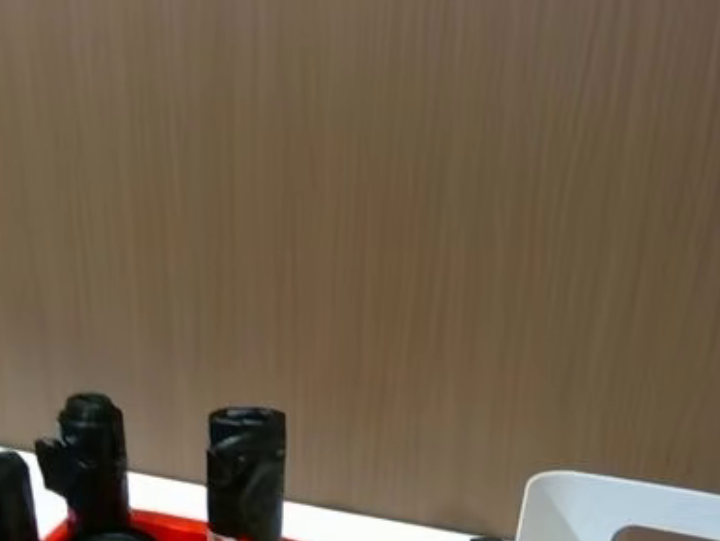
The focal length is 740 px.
### Find the depth of the spot at (633,321).
529 millimeters

### Find the depth of the spot at (663,515).
458 millimeters

### Find the depth of the spot at (138,364).
638 millimeters

### Find the depth of the spot at (297,204).
570 millimeters

### Find the depth of the spot at (573,185).
517 millimeters

### Find the depth of the spot at (325,157).
555 millimeters

### For this image, determine the depth of the spot at (58,375).
660 millimeters

### Please compute the straight-line distance between the spot at (58,375) and the spot at (297,204).
290 millimeters

